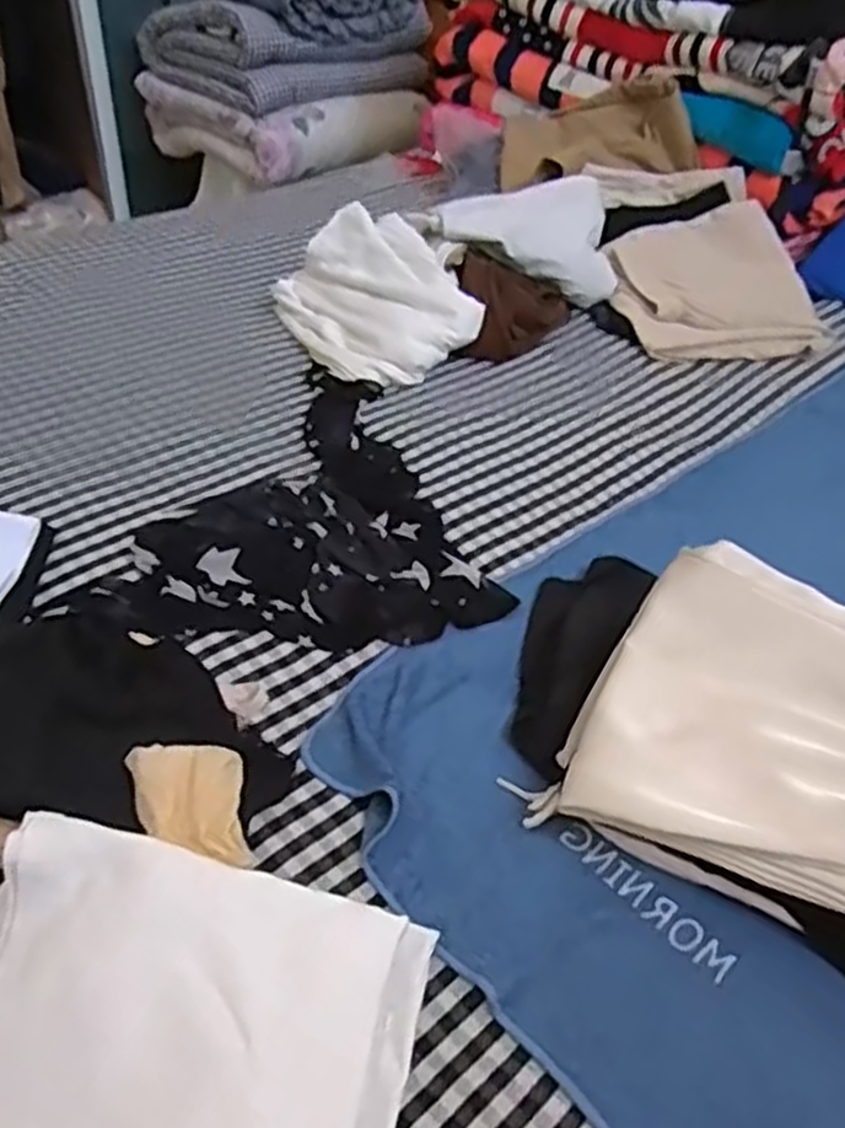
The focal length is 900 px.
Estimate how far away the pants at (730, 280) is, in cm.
143.2
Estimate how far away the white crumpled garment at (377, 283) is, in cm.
131.0
